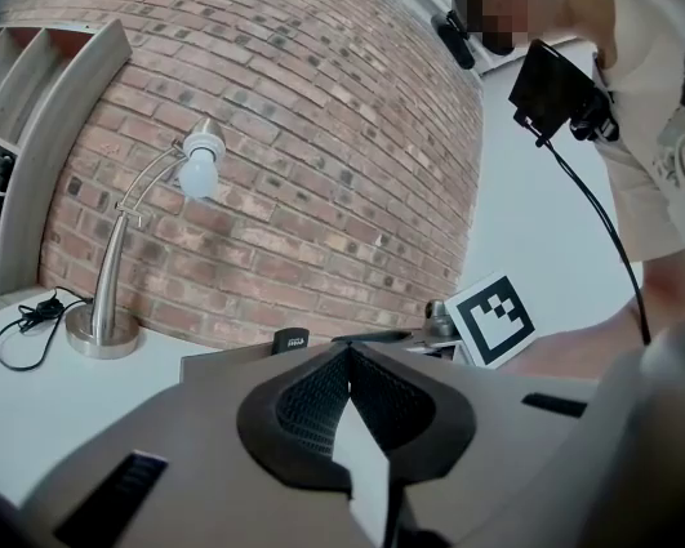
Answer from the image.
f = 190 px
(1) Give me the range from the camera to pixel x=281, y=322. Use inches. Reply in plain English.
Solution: Close to 18.9 inches.
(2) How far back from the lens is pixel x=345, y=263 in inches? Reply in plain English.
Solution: Maybe 21.1 inches.
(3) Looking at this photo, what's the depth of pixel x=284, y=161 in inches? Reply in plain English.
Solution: Depth: 16.1 inches.
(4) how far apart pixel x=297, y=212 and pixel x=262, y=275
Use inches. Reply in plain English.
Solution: approx 6.7 inches
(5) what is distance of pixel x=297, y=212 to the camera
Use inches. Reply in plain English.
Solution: It's 17.6 inches away.
